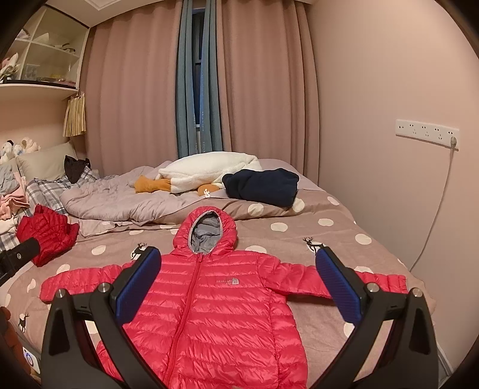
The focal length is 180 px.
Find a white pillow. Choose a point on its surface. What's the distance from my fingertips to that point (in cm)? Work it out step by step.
Where the fingertips would meet: pixel (240, 246), depth ≈ 12.9 cm
White pillow: pixel (190, 172), depth ≈ 87.5 cm
Ahead = object depth - fingertip depth = 87.5 - 12.9 = 74.6 cm
Right of the fingertips ≈ -23.8 cm
Down from the fingertips ≈ -15.6 cm
Total distance = sqrt(ahead^2 + right^2 + down^2) = sqrt(74.6^2 + (-23.8)^2 + (-15.6)^2) = 79.8 cm
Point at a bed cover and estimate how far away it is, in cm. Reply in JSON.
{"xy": [286, 234], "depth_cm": 61.8}
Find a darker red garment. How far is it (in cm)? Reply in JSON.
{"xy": [213, 323], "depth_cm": 27.9}
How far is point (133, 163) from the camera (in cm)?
140.2
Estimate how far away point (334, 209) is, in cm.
73.1
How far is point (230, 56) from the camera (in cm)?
116.3
